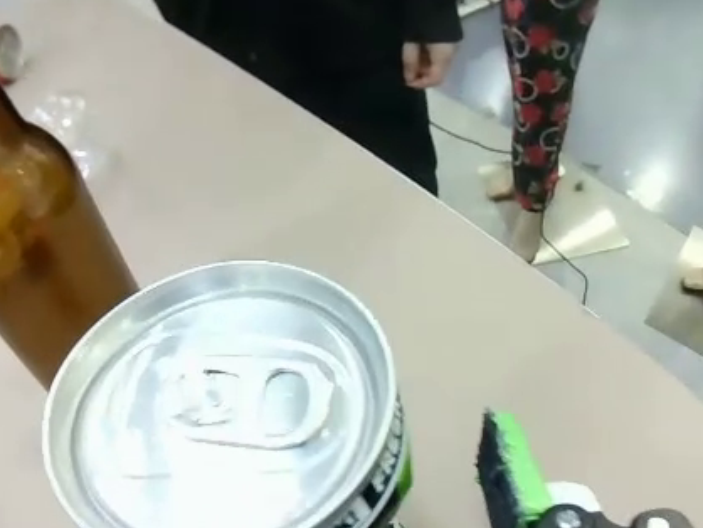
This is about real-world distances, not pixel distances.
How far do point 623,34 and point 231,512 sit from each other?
2661 millimetres

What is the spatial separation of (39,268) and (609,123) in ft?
6.549

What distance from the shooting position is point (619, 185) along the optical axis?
1.658 metres

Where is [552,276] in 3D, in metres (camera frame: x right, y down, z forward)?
(0.496, 0.030, 1.457)

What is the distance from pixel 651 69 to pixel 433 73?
1794mm

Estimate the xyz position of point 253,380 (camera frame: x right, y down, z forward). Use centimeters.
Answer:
(-1.5, 1.8, 9.2)

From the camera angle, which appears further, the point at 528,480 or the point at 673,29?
the point at 673,29

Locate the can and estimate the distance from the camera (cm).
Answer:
(221,417), 8.9 cm

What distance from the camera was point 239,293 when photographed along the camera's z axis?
10.5 centimetres

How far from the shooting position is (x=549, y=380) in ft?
0.747

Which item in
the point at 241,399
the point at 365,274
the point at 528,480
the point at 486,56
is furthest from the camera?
the point at 486,56

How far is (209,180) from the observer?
33.2 centimetres

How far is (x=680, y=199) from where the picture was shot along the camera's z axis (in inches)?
62.54

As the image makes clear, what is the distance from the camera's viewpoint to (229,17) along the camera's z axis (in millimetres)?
655

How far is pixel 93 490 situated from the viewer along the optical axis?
8.3cm

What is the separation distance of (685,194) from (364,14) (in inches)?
53.28

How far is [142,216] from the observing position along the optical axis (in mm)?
319

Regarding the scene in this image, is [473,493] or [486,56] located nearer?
[473,493]
